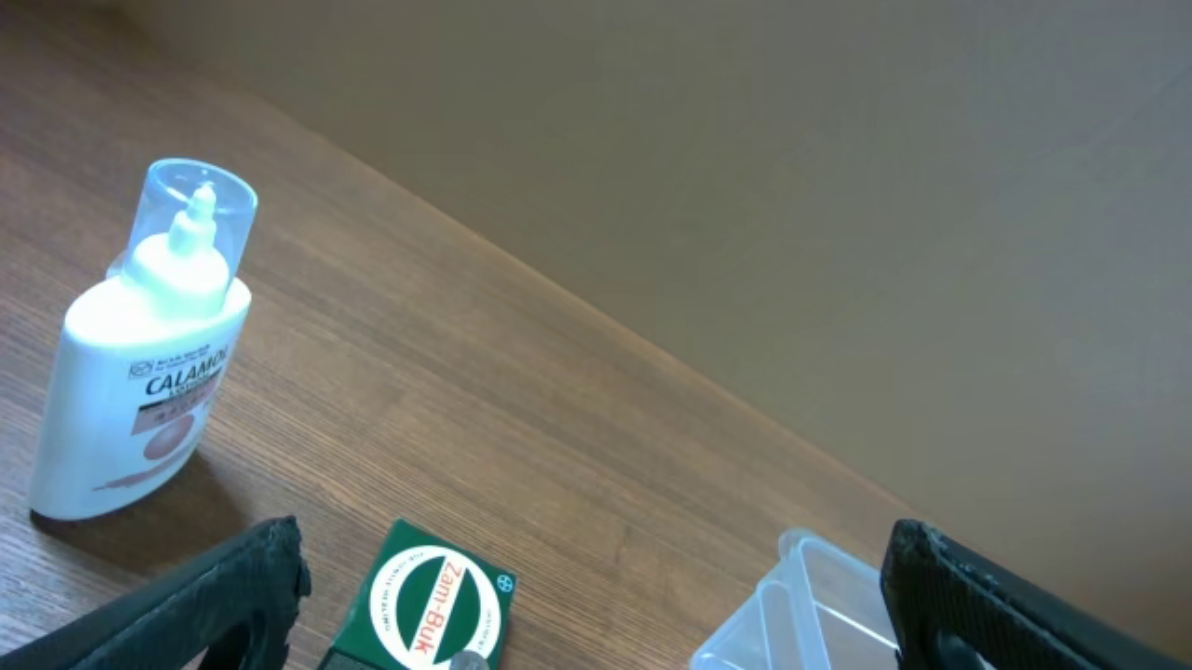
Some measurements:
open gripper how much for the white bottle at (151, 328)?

53 mm

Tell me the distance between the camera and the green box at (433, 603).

240 mm

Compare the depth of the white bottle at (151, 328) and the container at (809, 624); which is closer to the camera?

The white bottle

